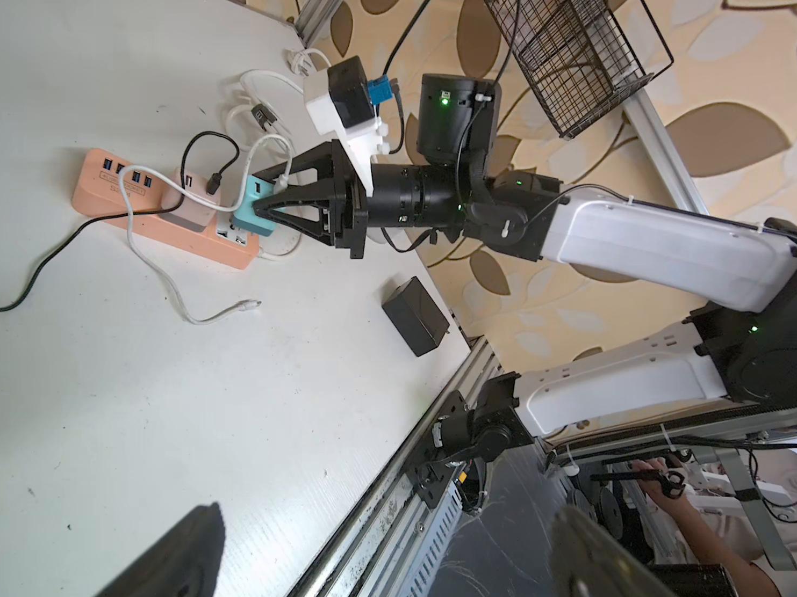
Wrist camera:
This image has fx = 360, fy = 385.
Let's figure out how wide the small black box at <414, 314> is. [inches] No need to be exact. approx. 4 in
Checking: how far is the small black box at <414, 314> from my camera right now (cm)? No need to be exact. approx. 55 cm
